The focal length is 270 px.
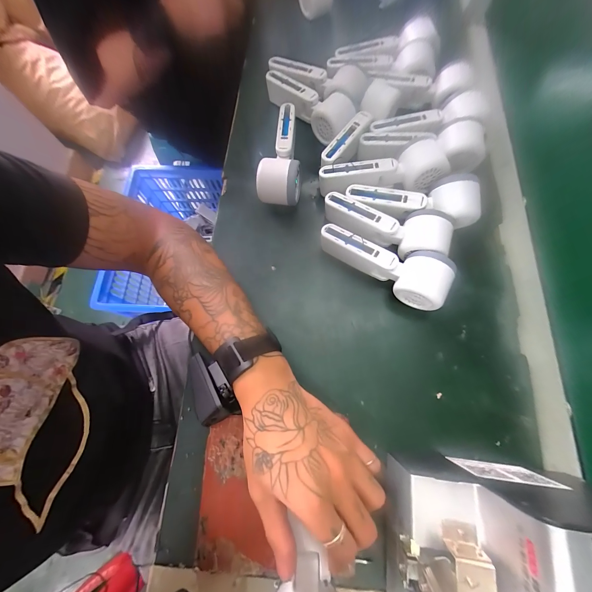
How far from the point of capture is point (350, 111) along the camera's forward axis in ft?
1.264

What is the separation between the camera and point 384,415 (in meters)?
0.308

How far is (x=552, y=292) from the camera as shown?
3.786 feet

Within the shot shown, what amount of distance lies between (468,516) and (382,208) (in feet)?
1.065

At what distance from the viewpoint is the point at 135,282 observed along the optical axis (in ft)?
2.799

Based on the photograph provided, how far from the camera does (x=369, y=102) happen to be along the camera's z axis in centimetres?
38.2

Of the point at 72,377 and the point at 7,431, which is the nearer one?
the point at 7,431

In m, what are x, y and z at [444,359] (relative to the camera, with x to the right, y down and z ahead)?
(0.182, 0.077, 0.327)

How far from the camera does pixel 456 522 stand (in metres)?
0.211

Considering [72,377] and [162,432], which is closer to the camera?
[72,377]

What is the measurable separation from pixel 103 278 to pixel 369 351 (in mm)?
725

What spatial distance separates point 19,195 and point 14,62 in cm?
149.6

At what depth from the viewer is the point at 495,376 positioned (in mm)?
313

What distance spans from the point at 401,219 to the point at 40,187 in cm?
38.5

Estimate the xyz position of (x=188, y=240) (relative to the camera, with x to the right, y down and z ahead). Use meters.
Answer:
(-0.125, -0.065, 0.311)

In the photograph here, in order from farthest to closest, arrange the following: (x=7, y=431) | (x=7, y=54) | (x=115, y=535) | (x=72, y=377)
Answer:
(x=7, y=54)
(x=115, y=535)
(x=72, y=377)
(x=7, y=431)

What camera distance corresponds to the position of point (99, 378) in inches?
12.78

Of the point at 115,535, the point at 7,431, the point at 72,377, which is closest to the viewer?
the point at 7,431

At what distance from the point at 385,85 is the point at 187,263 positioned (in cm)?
37.0

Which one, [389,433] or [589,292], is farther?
[589,292]

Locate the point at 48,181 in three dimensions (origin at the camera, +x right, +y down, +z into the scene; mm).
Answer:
(-215, -100, 232)

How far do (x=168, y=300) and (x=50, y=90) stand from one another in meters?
1.428

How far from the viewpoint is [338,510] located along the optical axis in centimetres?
20.1
